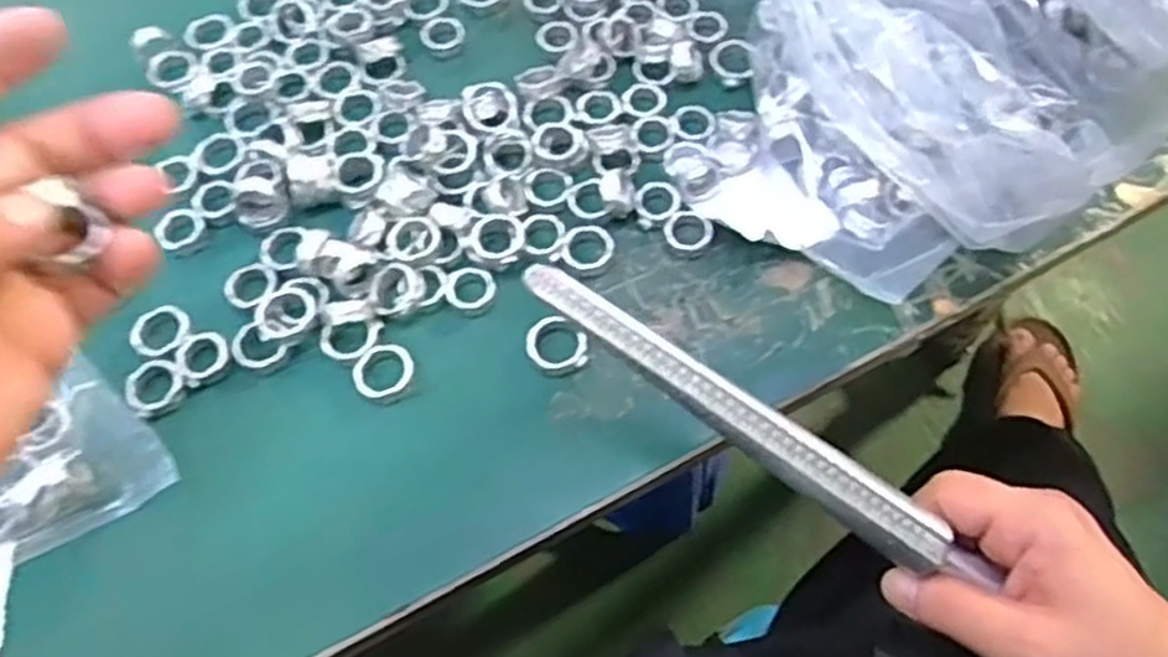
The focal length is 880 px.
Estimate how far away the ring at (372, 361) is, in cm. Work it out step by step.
Edge pixels: (351, 372), (415, 372)
Actual size ≈ 2.6 cm
Size in pixels = 415 − 351 = 64 px
Depth = focal length × actual size ÷ size in pixels = 880 × 2.6 ÷ 64 = 35.8 cm
